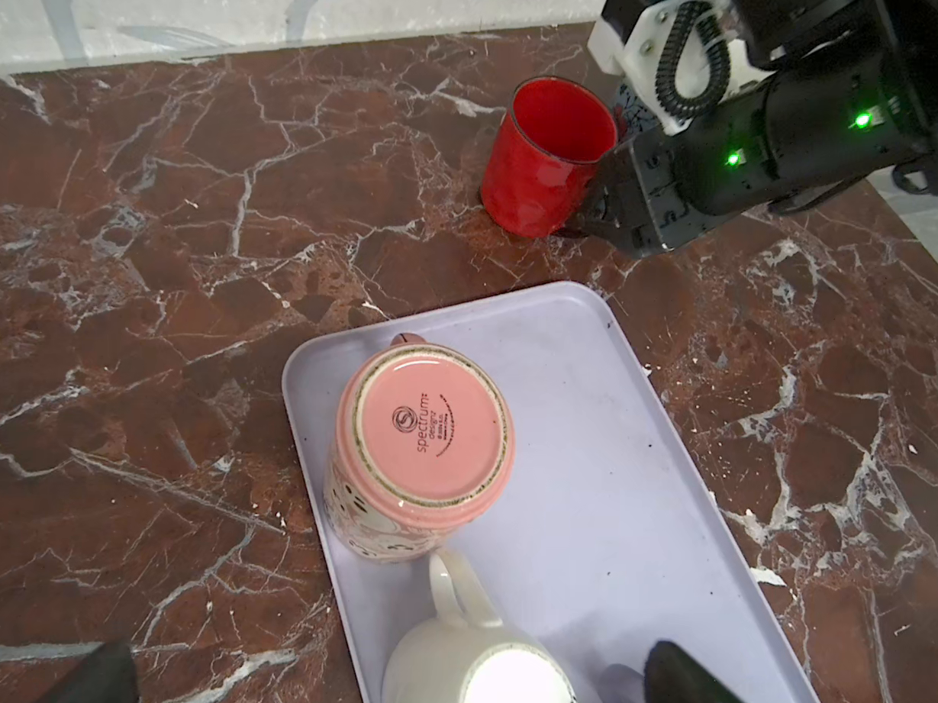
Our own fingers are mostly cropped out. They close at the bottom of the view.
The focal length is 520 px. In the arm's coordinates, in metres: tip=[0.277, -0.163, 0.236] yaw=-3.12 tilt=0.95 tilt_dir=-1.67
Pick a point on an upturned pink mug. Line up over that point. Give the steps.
Upturned pink mug: at (424, 441)
Going straight down, the gripper lands at: (324, 667)
Error right in the picture ≈ 0.035 m
Error up in the picture ≈ 0.087 m
Picture right, in the arm's axes = (cos(yaw), sin(yaw)) = (cos(-3.12), sin(-3.12)) = (-1.000, -0.022)
Picture up, in the arm's axes = (-sin(yaw), cos(yaw)) = (0.022, -1.000)
Move = error right · picture right + error up · picture up = 0.035 · (-1.000, -0.022) + 0.087 · (0.022, -1.000) = (-0.033, -0.088) m
New position = tip + move = (0.277, -0.163) + (-0.033, -0.088) = (0.244, -0.251) m
Length of the move = √((-0.033)² + (-0.088)²) = 0.094 m
Lined up before moving (within 0.02 m)? 0.094 ≥ 0.02, so no
